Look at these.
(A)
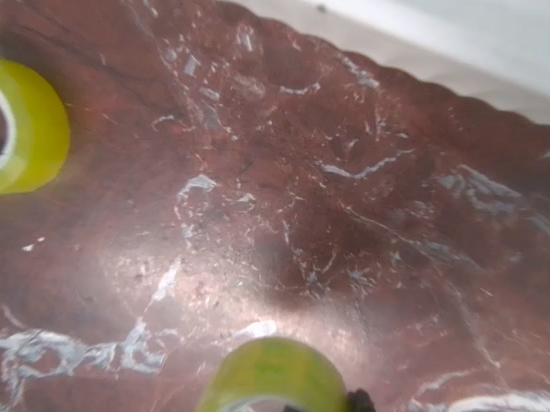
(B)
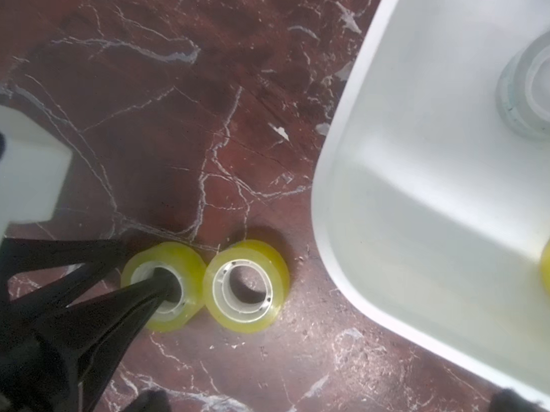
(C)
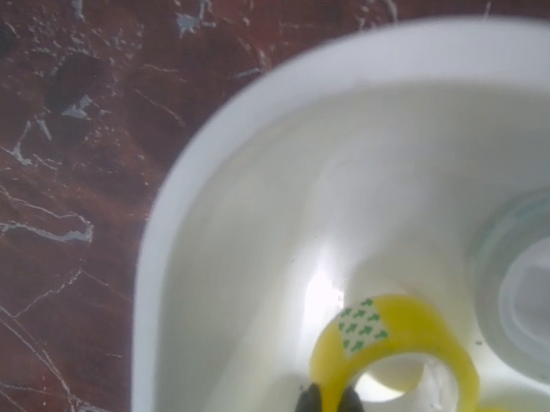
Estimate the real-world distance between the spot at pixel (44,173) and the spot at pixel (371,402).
163 millimeters
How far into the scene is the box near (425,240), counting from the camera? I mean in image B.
178 millimeters
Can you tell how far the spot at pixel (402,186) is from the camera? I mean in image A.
134 millimeters
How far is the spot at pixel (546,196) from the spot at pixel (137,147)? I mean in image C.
141 millimeters
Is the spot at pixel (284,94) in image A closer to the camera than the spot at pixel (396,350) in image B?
yes
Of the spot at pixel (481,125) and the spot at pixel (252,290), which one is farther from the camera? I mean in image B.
the spot at pixel (252,290)
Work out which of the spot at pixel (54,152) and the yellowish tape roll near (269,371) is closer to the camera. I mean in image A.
the yellowish tape roll near (269,371)
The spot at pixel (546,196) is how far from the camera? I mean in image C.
83 millimeters
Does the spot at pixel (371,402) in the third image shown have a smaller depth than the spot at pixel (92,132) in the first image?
yes
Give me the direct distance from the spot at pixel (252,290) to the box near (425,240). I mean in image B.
109 millimeters
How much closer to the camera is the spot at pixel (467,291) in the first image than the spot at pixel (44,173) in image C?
32 millimeters
